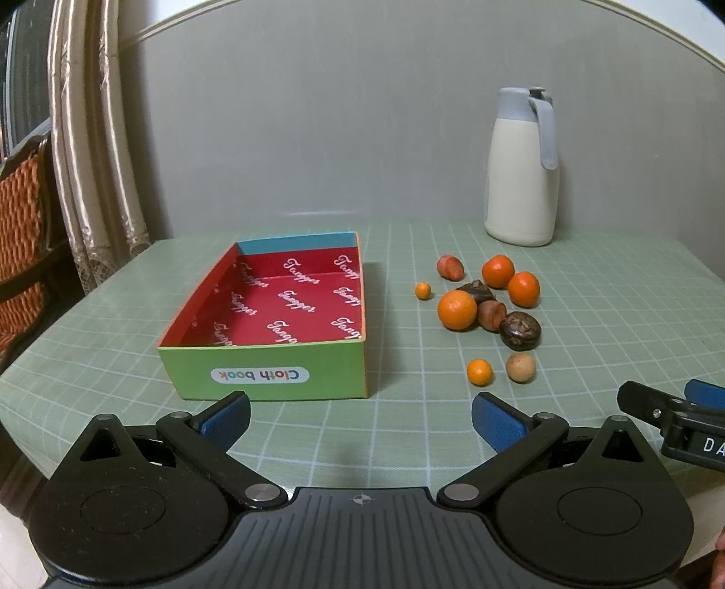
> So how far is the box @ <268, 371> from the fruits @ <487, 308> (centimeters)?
Approximately 21.1cm.
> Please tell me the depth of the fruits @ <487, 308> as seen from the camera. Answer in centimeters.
The depth is 31.4cm.
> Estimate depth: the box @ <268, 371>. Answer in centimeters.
Approximately 24.0cm.
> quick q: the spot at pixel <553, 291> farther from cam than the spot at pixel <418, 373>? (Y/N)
Y
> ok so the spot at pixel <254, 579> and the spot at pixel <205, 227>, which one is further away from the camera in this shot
The spot at pixel <205, 227>, I'd say.
